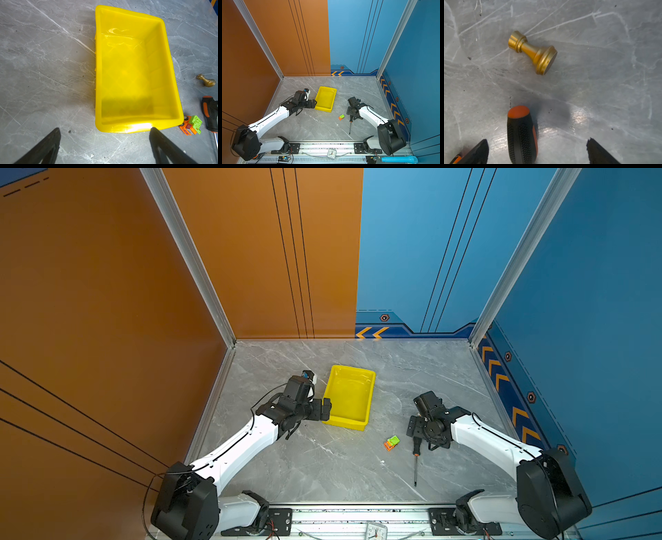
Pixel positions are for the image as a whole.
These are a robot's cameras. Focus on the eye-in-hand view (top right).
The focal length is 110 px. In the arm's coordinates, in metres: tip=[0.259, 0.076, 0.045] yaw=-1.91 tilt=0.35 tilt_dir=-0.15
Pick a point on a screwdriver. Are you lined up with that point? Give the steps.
Screwdriver: at (521, 139)
Spot straight below the gripper: (538, 133)
Gap right in the image ≈ -0.016 m
Gap up in the image ≈ 0.000 m
Image right, in the arm's axes = (cos(yaw), sin(yaw)) = (cos(-1.91), sin(-1.91)) = (-0.333, -0.943)
Image up, in the arm's axes = (-sin(yaw), cos(yaw)) = (0.943, -0.333)
Move = gap right × image right + gap up × image up = -0.016 × (-0.333, -0.943) + 0.000 × (0.943, -0.333) = (0.005, 0.015) m
New position = tip + move = (0.259, 0.076) + (0.005, 0.015) = (0.264, 0.091) m
Length of the move = √(0.005² + 0.015²) = 0.016 m
Lined up (within 0.02 m)? 0.016 < 0.02, so yes
